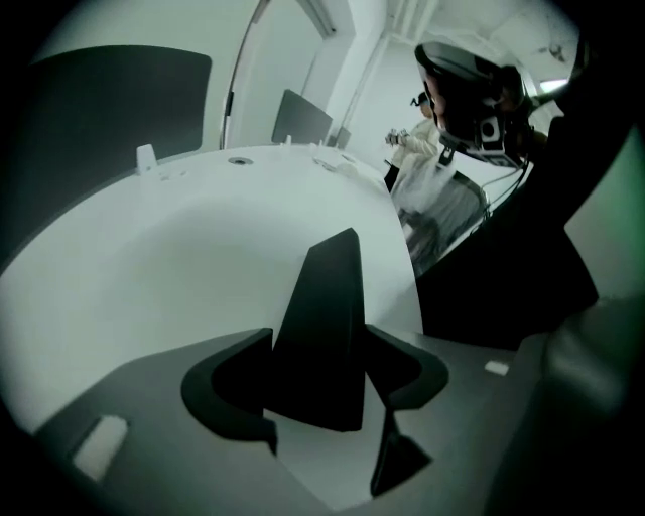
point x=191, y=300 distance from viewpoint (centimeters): 10.9
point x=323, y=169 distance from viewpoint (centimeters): 54.3
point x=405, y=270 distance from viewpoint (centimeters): 27.6
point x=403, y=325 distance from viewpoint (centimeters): 18.2
